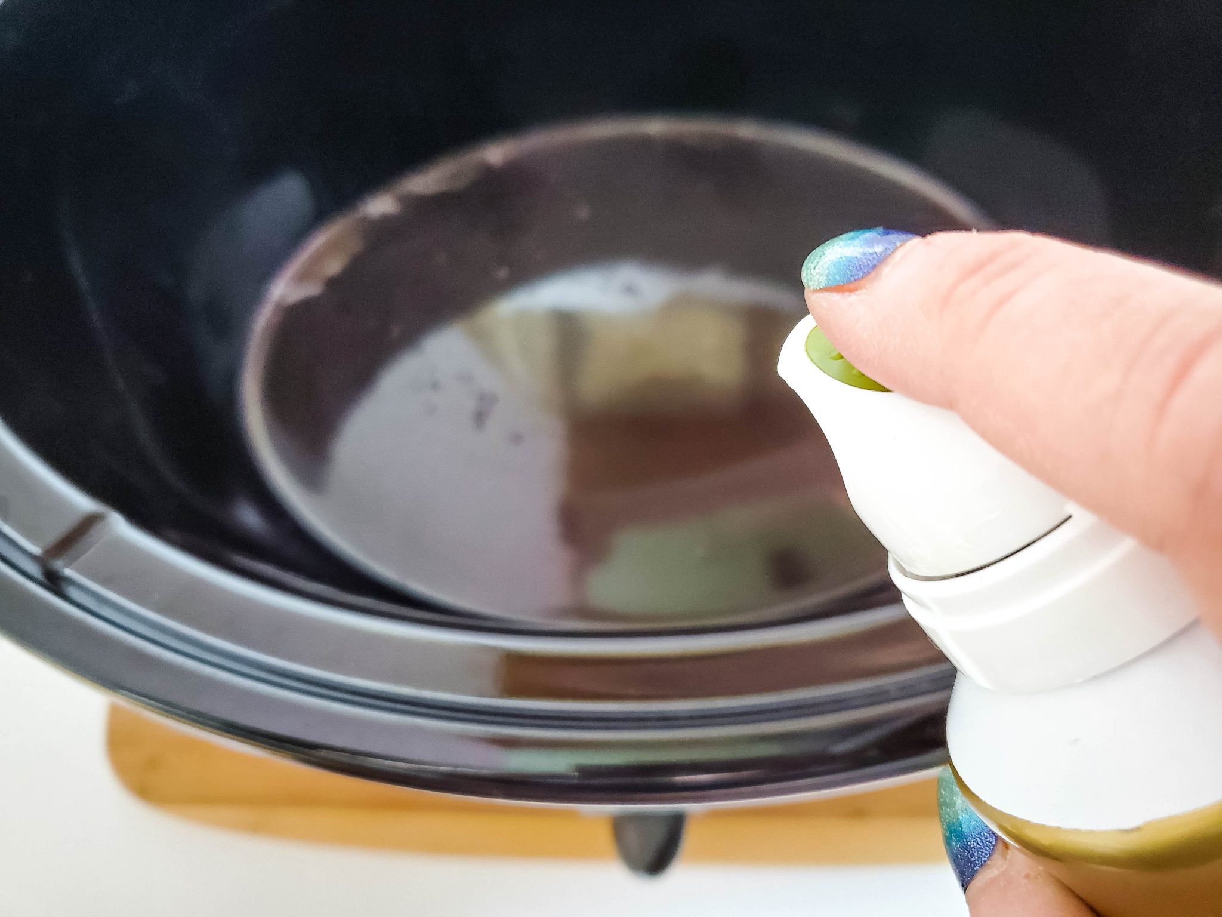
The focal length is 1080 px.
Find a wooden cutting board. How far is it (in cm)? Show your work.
Location: (474, 822)
Edges: (120, 779), (938, 846)
Size in pixels = √((938 - 120)² + (846 - 779)²) = 821 px
True size ≈ 27.0 cm
Depth = focal length × true size / size in pixels = 1080 × 27.0 / 821 = 35.5 cm
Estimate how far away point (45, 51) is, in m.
0.387
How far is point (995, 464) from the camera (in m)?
0.194
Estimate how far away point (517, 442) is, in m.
0.471
